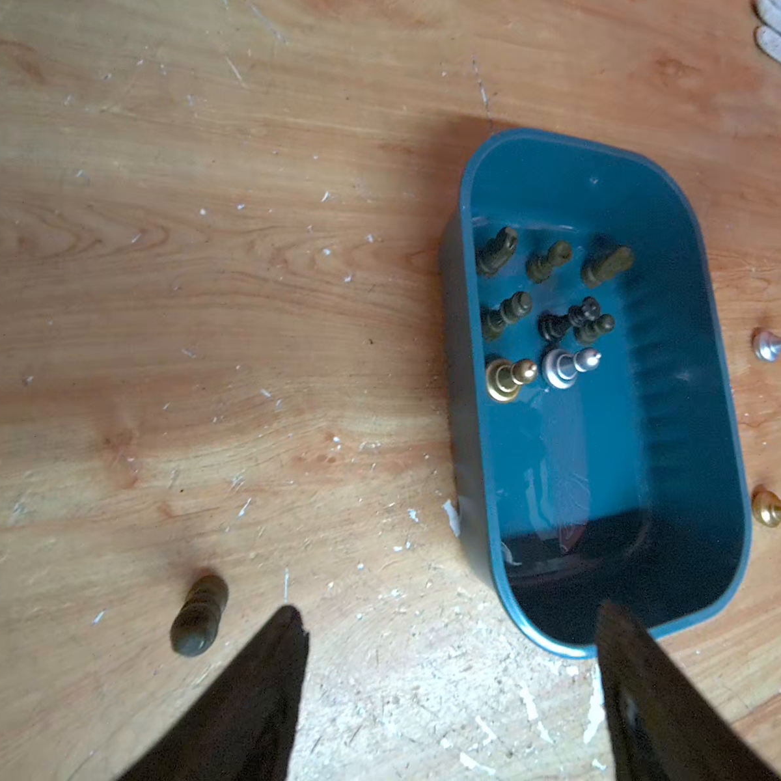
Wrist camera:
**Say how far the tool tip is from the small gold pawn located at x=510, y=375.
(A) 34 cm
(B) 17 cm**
B

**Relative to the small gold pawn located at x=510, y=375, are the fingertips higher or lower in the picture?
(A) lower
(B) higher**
A

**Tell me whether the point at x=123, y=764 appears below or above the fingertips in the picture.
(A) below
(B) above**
A

